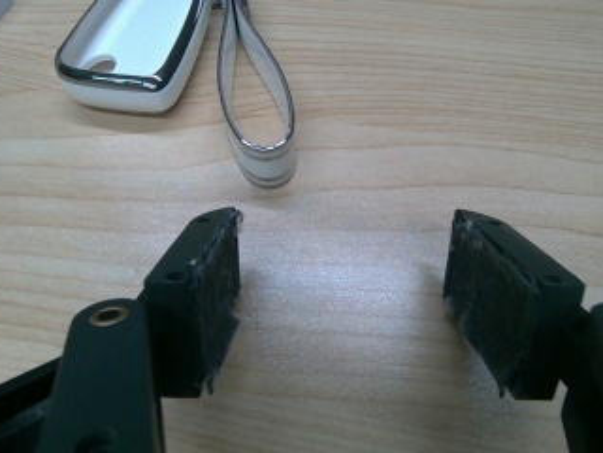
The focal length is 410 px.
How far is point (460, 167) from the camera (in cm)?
12.9
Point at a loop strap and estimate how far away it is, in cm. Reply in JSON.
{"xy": [268, 161], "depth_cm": 11.6}
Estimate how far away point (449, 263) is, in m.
0.092
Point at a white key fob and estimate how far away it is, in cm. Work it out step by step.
Pixel: (127, 55)
Edges: (55, 56), (195, 56)
Size in pixels = 195 - 55 = 140 px
Physical size ≈ 4.3 cm
Depth = focal length · physical size / size in pixels = 410 · 4.3 / 140 = 12.6 cm
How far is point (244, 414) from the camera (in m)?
0.094
